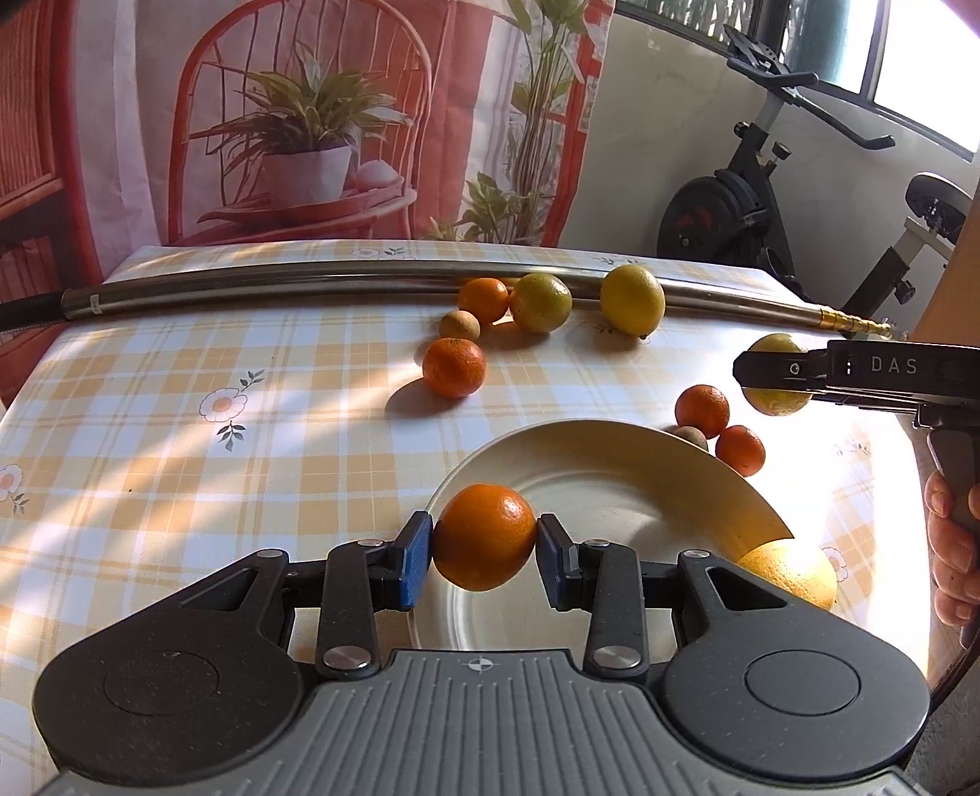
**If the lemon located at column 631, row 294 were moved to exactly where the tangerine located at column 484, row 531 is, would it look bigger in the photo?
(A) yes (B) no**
(A) yes

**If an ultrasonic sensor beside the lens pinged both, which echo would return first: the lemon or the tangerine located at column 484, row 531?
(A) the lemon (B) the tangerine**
(B) the tangerine

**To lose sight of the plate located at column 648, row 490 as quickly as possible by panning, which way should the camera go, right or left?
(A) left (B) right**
(A) left

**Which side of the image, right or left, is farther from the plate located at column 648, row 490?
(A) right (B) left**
(B) left

